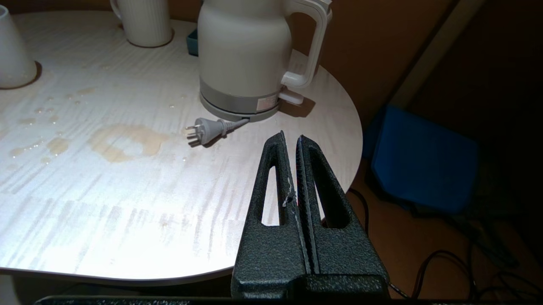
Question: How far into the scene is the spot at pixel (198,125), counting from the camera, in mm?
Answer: It's 377 mm away.

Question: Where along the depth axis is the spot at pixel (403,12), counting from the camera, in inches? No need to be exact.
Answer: 26 in from the camera.

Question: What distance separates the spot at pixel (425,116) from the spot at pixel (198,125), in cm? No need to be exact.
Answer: About 73 cm, straight-line.

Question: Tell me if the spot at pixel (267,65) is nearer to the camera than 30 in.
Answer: Yes.

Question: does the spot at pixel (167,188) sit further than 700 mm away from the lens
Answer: No.

